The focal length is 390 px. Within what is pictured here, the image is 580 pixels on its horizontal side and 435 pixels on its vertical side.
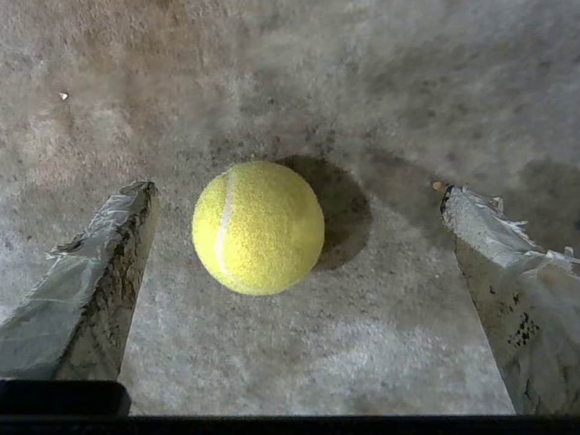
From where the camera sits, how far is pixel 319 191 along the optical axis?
0.699 ft

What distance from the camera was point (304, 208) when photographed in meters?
0.173

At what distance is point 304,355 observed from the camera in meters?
0.242

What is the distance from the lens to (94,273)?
0.267 feet

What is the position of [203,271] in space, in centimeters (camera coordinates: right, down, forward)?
(-5.8, 3.6, 25.6)

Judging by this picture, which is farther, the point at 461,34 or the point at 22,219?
the point at 22,219

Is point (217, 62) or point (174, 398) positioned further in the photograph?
point (174, 398)

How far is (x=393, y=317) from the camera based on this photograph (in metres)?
0.212

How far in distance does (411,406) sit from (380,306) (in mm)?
62

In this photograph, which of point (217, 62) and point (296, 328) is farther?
point (296, 328)

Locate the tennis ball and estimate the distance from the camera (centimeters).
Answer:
(258,228), 16.8 centimeters

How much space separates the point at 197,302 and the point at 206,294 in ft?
0.036

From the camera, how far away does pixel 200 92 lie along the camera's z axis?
0.732ft

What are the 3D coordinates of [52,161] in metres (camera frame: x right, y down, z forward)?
(-0.181, -0.043, 0.286)

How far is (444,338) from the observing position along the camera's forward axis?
0.670 ft

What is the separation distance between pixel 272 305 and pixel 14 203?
0.246 meters

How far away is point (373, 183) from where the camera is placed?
0.199 m

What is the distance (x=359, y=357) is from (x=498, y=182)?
0.121m
